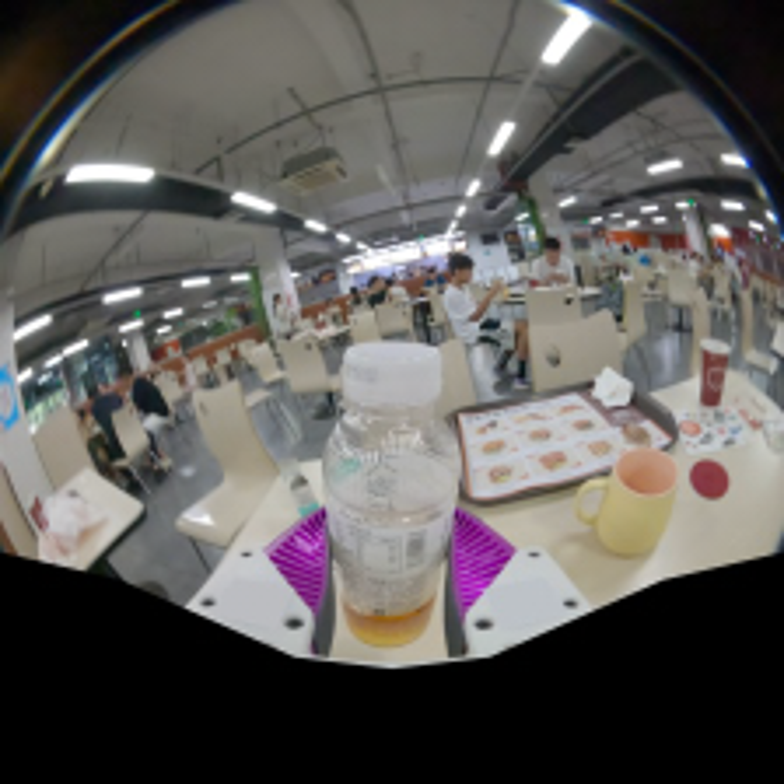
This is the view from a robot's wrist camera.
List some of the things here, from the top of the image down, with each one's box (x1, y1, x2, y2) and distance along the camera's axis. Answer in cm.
- beige chair: [620, 280, 651, 392]; 151.1 cm
- beige chair: [525, 287, 581, 326]; 156.5 cm
- beige chair: [374, 304, 413, 340]; 389.9 cm
- beige chair: [528, 308, 623, 392]; 73.3 cm
- beige chair: [350, 312, 382, 343]; 362.1 cm
- beige chair: [434, 340, 476, 420]; 79.2 cm
- beige chair: [280, 340, 343, 413]; 212.9 cm
- crumpled white tissue: [592, 368, 634, 410]; 50.7 cm
- brown serving tray: [448, 382, 679, 508]; 43.6 cm
- beige chair: [175, 382, 276, 553]; 117.0 cm

